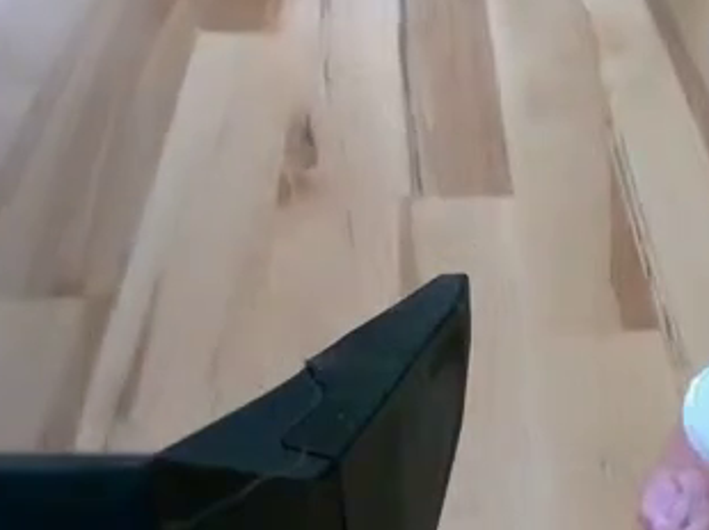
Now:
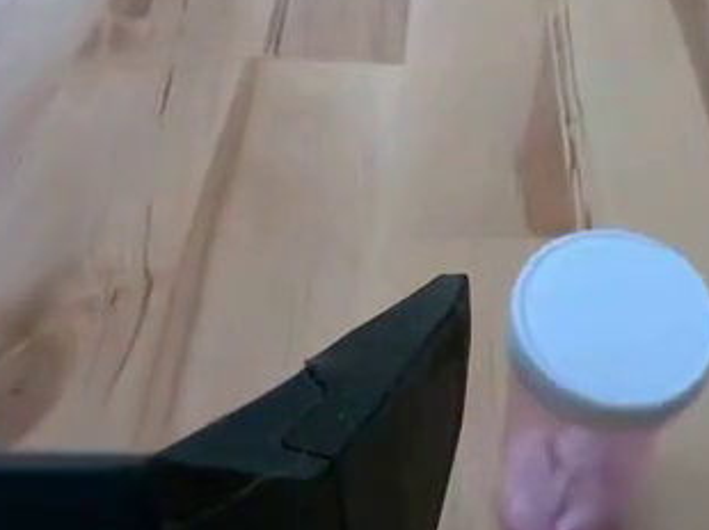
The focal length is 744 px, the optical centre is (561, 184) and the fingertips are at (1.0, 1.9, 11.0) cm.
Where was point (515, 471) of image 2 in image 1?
[657, 499]
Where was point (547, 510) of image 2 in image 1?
[678, 520]
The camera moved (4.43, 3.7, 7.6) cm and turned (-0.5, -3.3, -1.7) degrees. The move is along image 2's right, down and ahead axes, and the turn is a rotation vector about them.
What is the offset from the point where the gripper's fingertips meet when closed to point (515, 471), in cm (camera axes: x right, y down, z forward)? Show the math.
Match in image 1: (657, 499)
Lens distortion: small
With the camera's turn undone = (657, 499) rotated by (0.5, 3.3, 1.7) degrees = (691, 497)
Shift in x = 691 - 515 = 176 px
Pixels from centre = 691 - 561 = 130 px
Depth = (focal length * move right - pixels from centre * move ahead) / shift = (744 * 4.43 - 130 * 7.6) / 176 = (3295.92 - 988) / 176 = 2307.92 / 176 = 13.1 cm
Right of the camera = (x - centre x) * depth / focal length = (515 - 561) * 13.1 / 744 = -0.8 cm
Down from the camera = (y - centre y) * depth / focal length = (471 - 184) * 13.1 / 744 = 5.1 cm
From the fingertips = (right, down, depth) - fingertips = (-0.8, 5.1, 13.1) - (1.0, 1.9, 11.0) = (-1.8, 3.2, 2.1) cm
Between the fingers? no
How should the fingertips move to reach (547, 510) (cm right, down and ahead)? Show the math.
Match in image 1: (678, 520)
Lens distortion: small
With the camera's turn undone = (678, 520) rotated by (0.5, 3.3, 1.7) degrees = (712, 520)
Shift in x = 712 - 547 = 165 px
Pixels from centre = 712 - 561 = 151 px
Depth = (focal length * move right - pixels from centre * move ahead) / shift = (744 * 4.43 - 151 * 7.6) / 165 = (3295.92 - 1147.6) / 165 = 2148.32 / 165 = 13.0 cm
Right of the camera = (x - centre x) * depth / focal length = (547 - 561) * 13.0 / 744 = -0.2 cm
Down from the camera = (y - centre y) * depth / focal length = (510 - 184) * 13.0 / 744 = 5.7 cm
From the fingertips = (right, down, depth) - fingertips = (-0.2, 5.7, 13.0) - (1.0, 1.9, 11.0) = (-1.2, 3.8, 2.0) cm
Between the fingers? no
